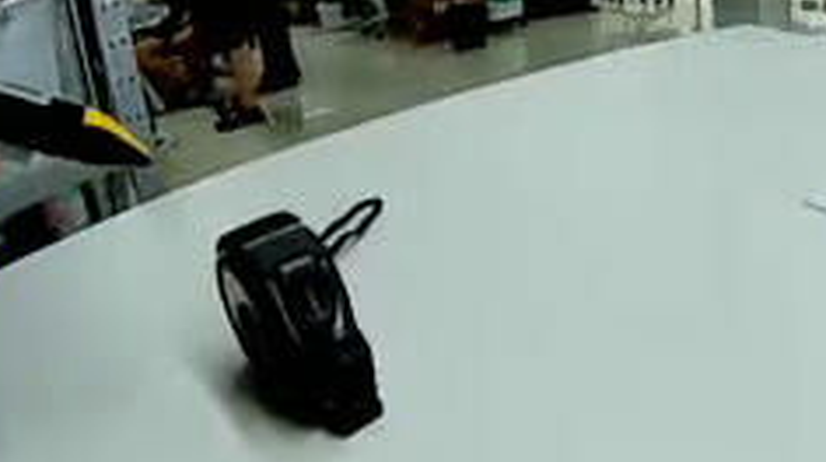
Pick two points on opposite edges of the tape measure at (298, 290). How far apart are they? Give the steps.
True size ≈ 9.8 cm
Edge pixels: (297, 216), (300, 423)
Apparent size = √((300 - 297)² + (423 - 216)²) = 207 px
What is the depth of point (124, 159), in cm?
37.0
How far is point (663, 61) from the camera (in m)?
0.89
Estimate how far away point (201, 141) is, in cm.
335.8
